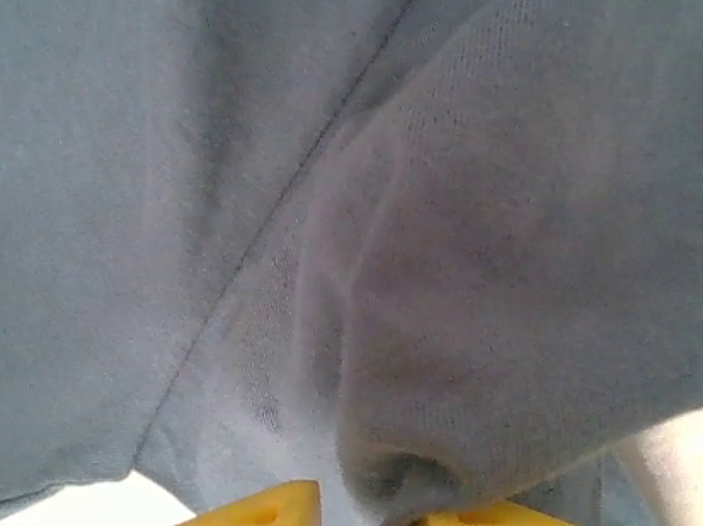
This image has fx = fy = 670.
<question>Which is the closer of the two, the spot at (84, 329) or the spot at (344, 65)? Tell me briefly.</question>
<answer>The spot at (344, 65), I think.</answer>
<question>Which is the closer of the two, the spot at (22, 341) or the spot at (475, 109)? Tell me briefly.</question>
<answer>The spot at (475, 109), I think.</answer>
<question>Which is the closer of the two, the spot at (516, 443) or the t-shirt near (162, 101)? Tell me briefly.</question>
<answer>The spot at (516, 443), I think.</answer>
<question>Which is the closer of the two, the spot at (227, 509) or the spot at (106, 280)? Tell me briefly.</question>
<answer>The spot at (227, 509), I think.</answer>
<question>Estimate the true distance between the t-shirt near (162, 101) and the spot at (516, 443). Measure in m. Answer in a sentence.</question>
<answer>I'd say 0.108 meters.</answer>
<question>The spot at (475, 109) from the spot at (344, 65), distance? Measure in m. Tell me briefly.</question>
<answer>Estimated: 0.036 meters.</answer>
